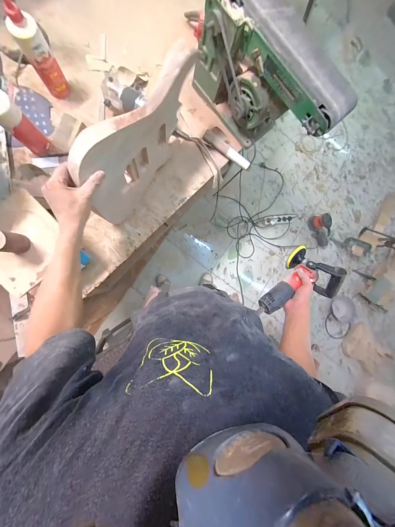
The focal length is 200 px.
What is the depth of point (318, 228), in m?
1.406
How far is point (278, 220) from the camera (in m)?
1.480
